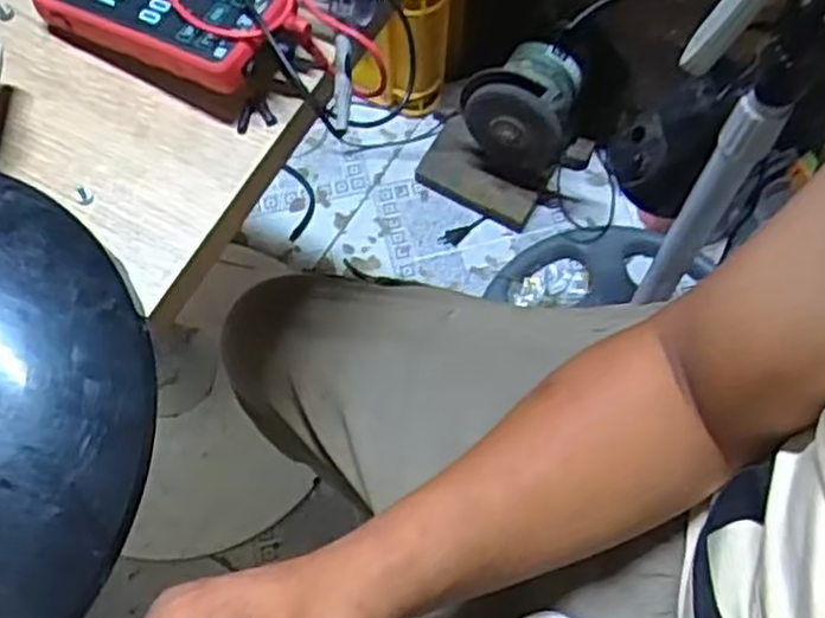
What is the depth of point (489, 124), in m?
1.162
